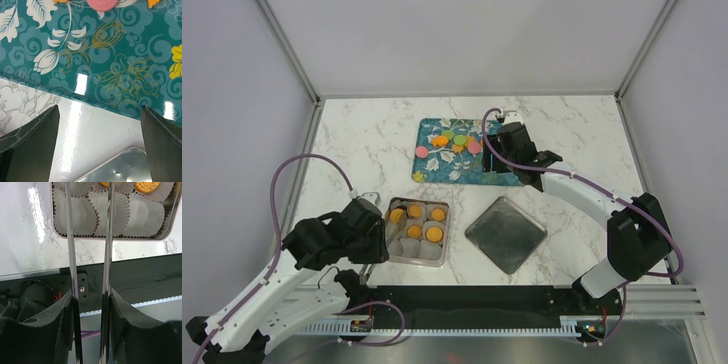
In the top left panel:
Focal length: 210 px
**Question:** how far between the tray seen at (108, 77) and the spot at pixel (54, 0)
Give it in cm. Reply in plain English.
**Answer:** ~12.5 centimetres

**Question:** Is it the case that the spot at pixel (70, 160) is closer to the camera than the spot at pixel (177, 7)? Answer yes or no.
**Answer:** no

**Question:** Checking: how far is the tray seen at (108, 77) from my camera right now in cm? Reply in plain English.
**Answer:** Roughly 27.3 centimetres from the viewpoint.

